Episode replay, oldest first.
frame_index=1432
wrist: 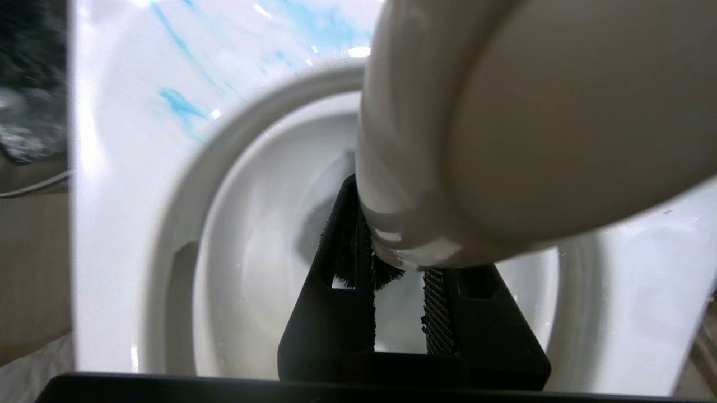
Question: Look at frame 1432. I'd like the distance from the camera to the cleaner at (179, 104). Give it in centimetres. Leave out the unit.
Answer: 21.3

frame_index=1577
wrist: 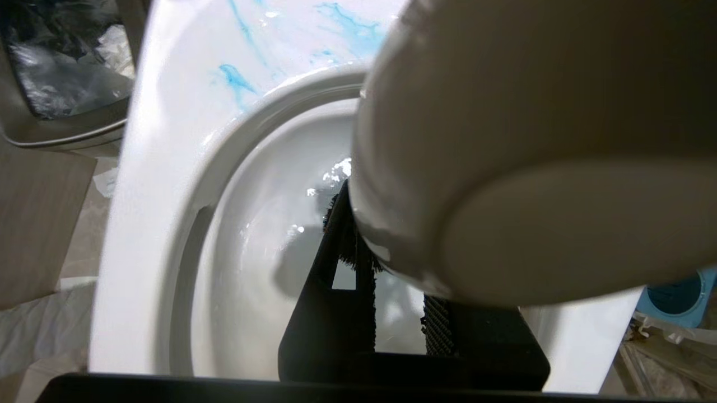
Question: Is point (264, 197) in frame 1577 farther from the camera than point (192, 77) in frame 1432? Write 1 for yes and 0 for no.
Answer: 1

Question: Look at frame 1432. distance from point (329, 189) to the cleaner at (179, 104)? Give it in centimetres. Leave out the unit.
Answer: 17.7

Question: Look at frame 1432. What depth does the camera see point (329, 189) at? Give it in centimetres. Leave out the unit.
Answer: 36.6

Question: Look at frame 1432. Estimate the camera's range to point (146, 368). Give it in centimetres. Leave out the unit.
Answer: 23.2

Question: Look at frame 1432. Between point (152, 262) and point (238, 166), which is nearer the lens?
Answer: point (152, 262)

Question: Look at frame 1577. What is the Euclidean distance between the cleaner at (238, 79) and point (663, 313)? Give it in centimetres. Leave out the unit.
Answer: 63.3

